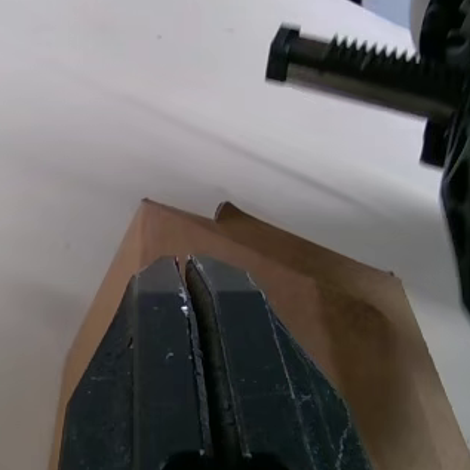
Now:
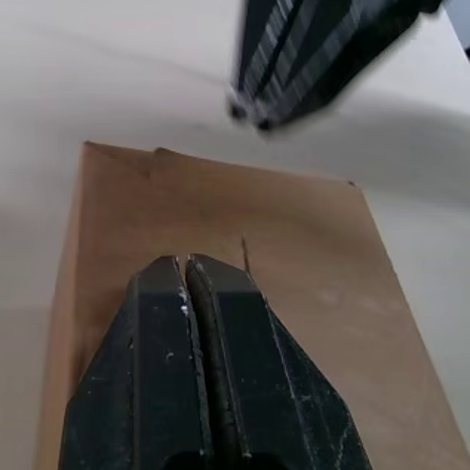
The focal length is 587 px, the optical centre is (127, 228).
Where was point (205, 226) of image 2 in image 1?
hidden
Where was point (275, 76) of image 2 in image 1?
moved
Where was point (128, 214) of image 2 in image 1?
hidden
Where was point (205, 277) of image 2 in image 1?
on the gripper
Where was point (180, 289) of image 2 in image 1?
on the gripper
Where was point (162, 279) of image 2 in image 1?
on the gripper
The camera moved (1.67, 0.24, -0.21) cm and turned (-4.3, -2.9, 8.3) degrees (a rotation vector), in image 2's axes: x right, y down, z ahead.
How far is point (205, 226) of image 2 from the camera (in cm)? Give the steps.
Match in image 1: hidden, so can't triangulate
Depth by eye ≈ 11.6 cm
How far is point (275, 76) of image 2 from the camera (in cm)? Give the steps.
Match in image 1: it moved, so can't triangulate
Depth by eye ≈ 8.8 cm
